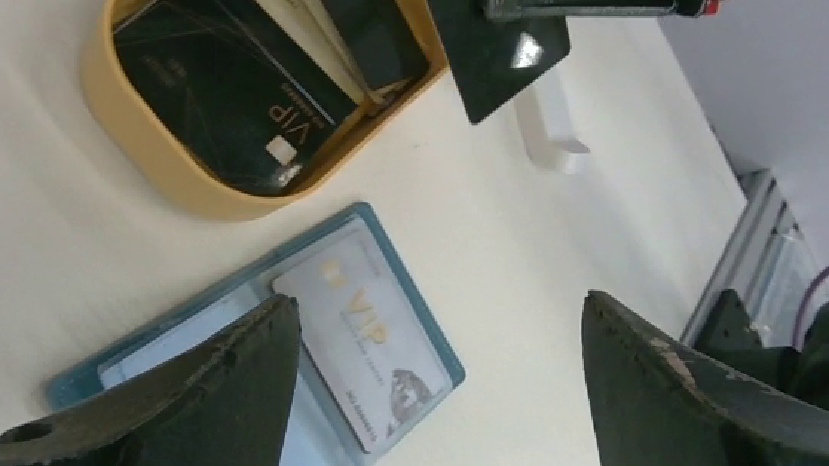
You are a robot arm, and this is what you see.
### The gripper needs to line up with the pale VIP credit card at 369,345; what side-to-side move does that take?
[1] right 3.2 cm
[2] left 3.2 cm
[2]

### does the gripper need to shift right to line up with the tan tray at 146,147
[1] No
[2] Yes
[1]

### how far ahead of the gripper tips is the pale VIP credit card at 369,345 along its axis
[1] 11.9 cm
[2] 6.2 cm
[2]

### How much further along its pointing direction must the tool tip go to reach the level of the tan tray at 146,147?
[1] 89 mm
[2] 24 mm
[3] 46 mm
[1]

